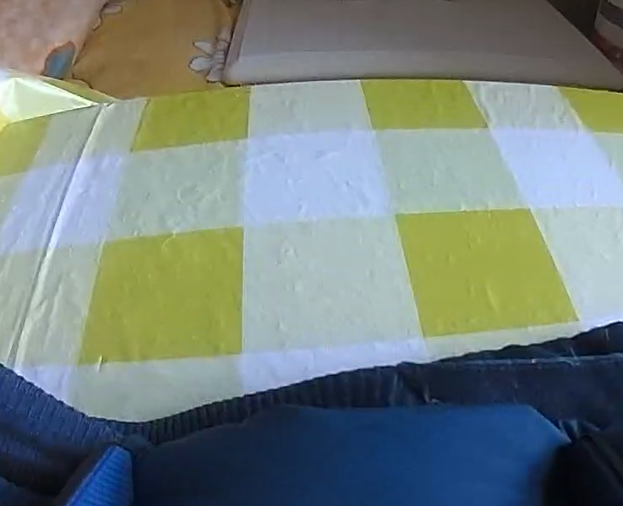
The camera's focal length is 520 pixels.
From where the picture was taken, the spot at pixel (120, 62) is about 65.9 cm away.
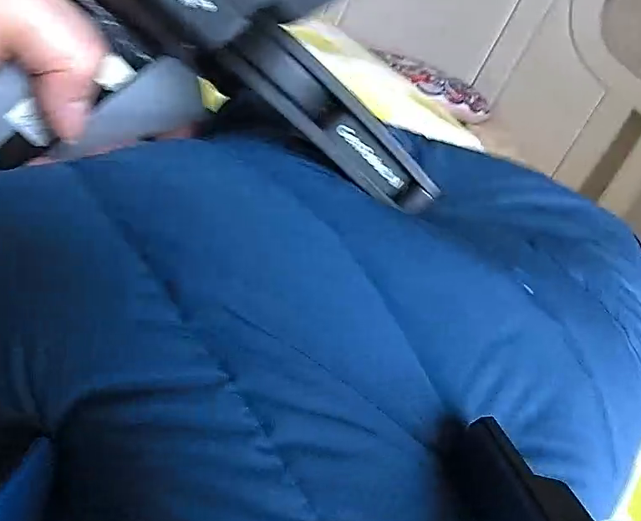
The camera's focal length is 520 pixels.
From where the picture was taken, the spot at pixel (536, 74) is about 119.1 cm away.
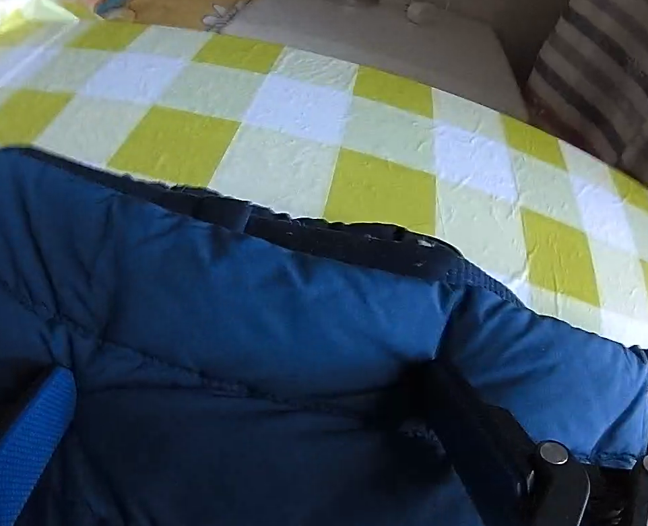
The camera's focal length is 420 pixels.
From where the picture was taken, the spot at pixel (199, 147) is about 20.4 cm away.
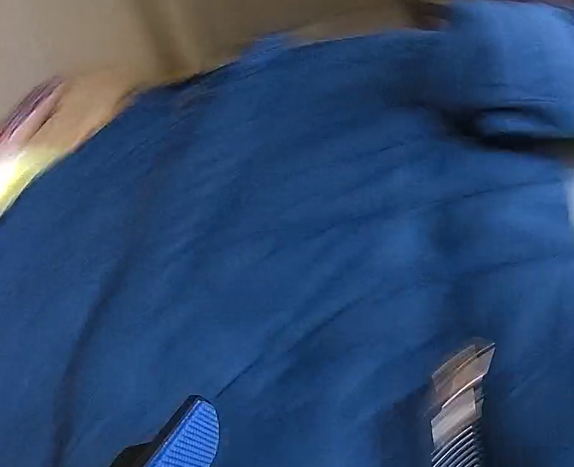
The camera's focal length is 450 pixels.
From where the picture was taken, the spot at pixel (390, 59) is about 38.7 cm away.
